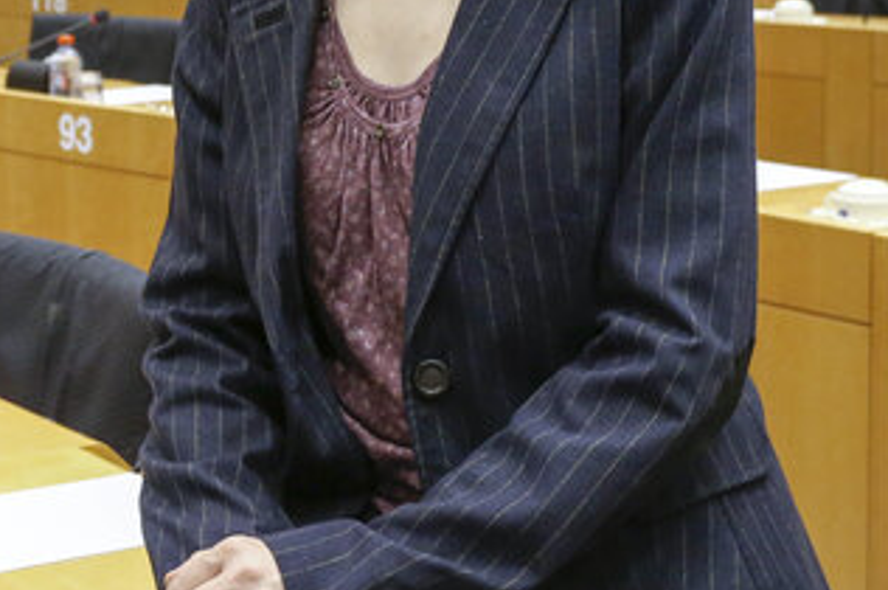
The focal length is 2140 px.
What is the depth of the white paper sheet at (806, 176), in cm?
342.4
